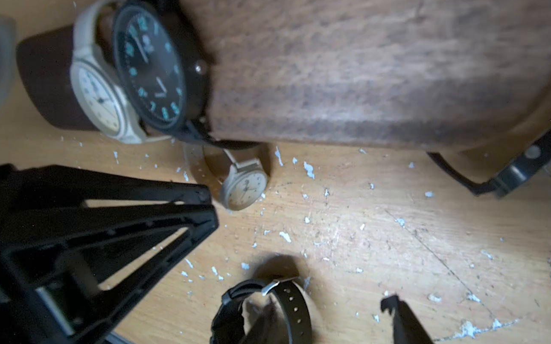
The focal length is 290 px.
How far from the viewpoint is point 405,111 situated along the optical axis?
64 mm

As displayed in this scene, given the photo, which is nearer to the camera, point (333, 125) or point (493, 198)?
point (333, 125)

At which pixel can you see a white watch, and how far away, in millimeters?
(99, 96), 131 millimeters

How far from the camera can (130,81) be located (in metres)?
0.112

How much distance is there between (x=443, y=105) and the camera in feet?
0.192

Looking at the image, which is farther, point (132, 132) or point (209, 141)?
point (132, 132)

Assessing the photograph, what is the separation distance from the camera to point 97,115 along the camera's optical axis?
5.55 inches

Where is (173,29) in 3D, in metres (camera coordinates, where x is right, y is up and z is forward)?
(-0.030, 0.040, 0.091)

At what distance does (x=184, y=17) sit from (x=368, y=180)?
111mm

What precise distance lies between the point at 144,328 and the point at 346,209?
284 millimetres

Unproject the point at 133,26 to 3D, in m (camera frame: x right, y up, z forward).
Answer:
(-0.044, 0.044, 0.099)

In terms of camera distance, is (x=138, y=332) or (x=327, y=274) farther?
(x=138, y=332)

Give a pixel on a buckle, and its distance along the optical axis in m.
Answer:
(272, 287), 0.186 m

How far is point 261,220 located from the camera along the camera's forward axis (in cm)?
21.0

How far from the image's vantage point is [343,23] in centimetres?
6.6

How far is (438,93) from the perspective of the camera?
0.058m

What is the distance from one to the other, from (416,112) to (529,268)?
0.352ft

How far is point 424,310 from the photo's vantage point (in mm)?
145

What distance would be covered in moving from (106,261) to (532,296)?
0.200 meters
